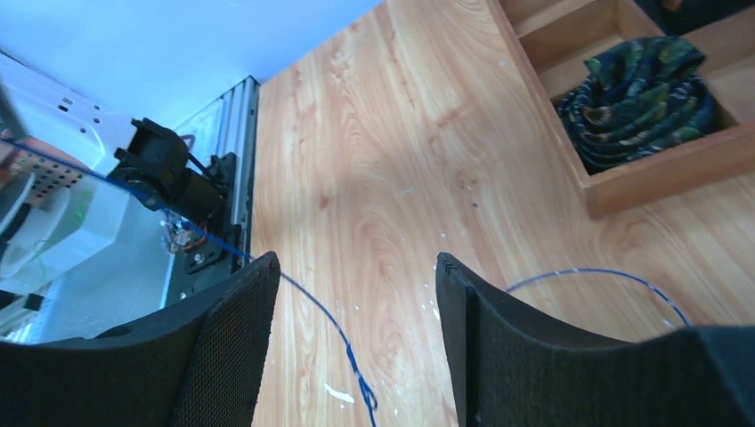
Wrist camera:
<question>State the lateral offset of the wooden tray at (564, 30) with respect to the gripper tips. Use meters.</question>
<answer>Right: 0.177 m</answer>
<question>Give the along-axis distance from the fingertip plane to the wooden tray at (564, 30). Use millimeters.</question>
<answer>264 mm</answer>
